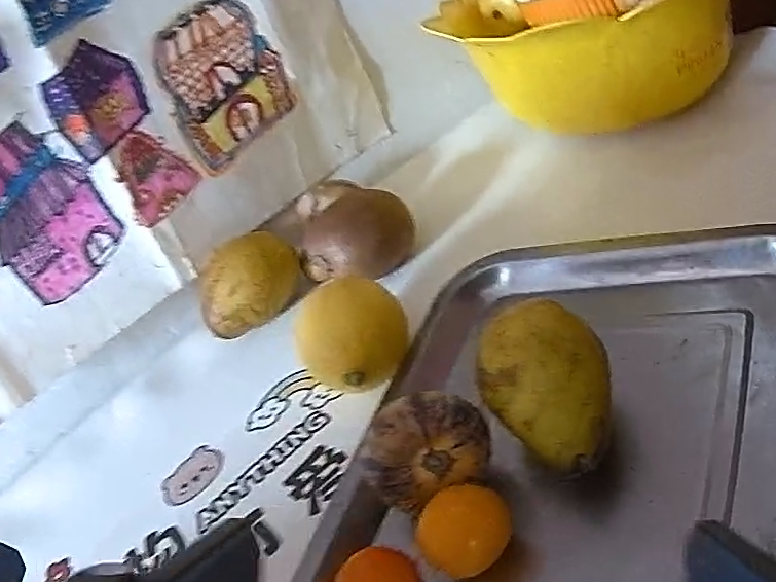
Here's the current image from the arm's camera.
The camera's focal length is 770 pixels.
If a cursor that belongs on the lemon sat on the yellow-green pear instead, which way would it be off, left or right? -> right
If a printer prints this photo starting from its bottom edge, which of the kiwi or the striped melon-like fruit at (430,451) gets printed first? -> the striped melon-like fruit
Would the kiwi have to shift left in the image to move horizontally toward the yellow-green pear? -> no
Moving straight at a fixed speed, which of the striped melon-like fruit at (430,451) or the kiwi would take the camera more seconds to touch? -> the kiwi
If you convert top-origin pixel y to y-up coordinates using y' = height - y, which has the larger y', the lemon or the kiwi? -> the kiwi
